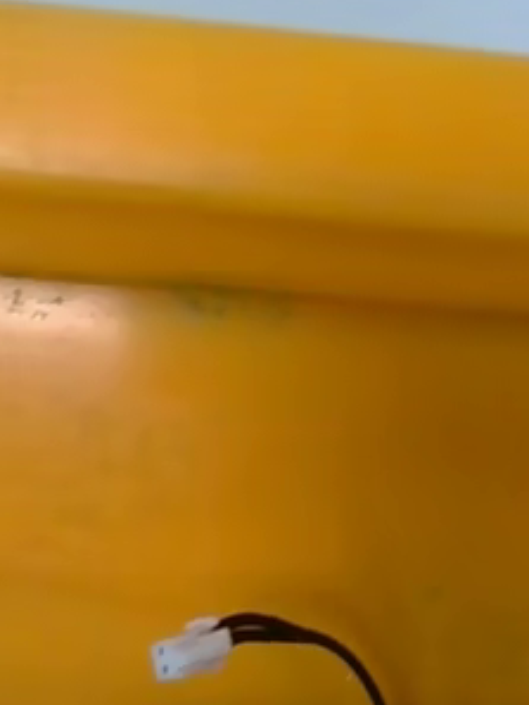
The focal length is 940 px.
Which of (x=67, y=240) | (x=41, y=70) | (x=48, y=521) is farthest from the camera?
(x=48, y=521)

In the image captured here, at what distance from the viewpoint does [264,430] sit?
14.6cm

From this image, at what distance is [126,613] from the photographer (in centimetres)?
14.5

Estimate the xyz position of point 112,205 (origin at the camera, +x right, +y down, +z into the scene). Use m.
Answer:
(-0.013, -0.013, 0.083)

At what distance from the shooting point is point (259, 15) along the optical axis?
148mm

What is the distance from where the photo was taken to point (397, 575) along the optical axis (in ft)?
0.482

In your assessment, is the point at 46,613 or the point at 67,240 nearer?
the point at 67,240

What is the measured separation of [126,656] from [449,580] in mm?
53

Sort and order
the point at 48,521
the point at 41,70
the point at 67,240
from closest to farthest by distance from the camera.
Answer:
the point at 41,70 → the point at 67,240 → the point at 48,521

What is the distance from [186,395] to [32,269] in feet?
0.097

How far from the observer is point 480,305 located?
14.2cm

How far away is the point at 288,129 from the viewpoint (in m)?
0.080

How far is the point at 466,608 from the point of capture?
147 mm

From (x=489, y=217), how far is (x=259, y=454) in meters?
0.073

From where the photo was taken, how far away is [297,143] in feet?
0.262

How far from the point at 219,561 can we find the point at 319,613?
18 mm

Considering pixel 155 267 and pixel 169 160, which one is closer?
pixel 169 160

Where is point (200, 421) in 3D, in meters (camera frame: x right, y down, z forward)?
(-0.010, 0.011, 0.145)

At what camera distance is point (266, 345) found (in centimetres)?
14.6

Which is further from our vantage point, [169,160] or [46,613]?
[46,613]

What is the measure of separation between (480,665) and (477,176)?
95mm

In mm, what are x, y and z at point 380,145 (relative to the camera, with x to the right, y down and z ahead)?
(10, -17, 80)
